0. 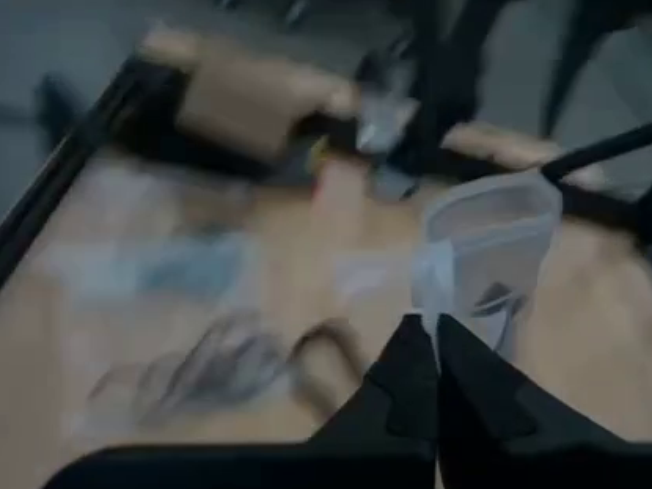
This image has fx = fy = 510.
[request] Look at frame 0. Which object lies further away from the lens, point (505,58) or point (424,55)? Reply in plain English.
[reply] Point (505,58) is the farther one.
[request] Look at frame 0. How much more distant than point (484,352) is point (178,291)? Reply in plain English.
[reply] Point (178,291) sits 365 mm further back.
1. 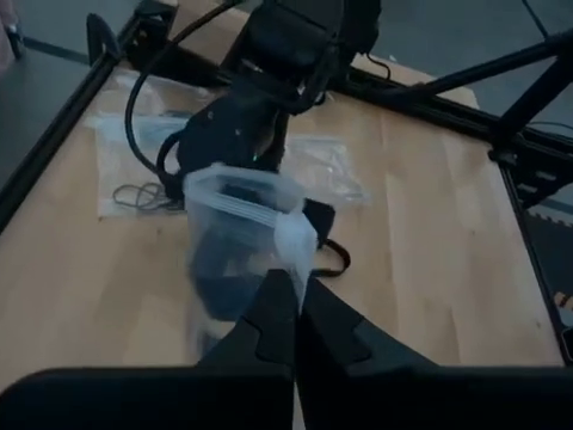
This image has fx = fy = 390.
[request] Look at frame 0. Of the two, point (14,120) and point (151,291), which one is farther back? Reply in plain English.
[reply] Probably point (14,120).
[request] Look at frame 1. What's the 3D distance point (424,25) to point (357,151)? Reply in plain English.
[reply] That's roughly 2748 mm.
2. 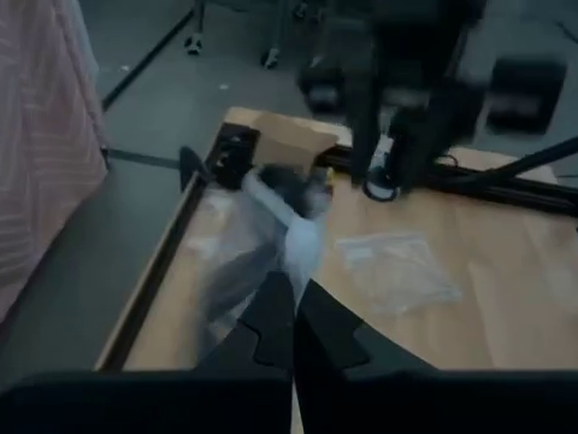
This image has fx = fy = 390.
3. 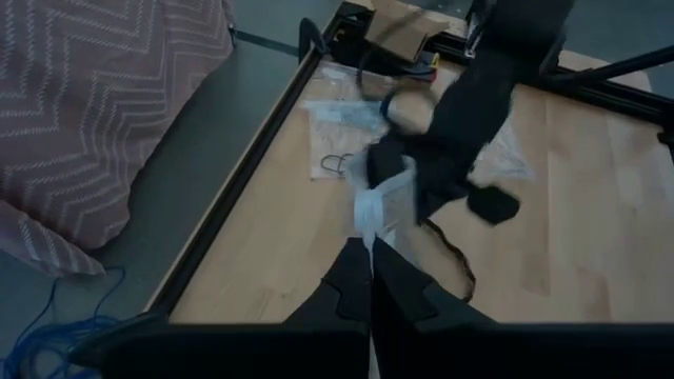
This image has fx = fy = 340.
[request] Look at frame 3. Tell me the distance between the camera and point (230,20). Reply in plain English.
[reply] That's 1461 mm.
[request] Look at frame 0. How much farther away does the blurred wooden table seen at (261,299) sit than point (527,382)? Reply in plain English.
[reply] 397 mm, approximately.
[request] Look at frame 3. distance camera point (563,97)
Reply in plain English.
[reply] Point (563,97) sits about 723 mm away.
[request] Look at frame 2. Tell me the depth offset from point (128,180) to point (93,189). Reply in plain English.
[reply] My estimate is -346 mm.
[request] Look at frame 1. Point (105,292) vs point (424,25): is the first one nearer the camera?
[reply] Yep.
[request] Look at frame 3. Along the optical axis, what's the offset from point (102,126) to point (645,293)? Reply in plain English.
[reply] Depth difference is -503 mm.
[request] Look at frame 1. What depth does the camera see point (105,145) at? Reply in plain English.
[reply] The depth is 501 mm.
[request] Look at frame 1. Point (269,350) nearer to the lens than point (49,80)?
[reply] Yep.
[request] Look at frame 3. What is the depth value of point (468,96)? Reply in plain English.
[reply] Estimated at 309 mm.
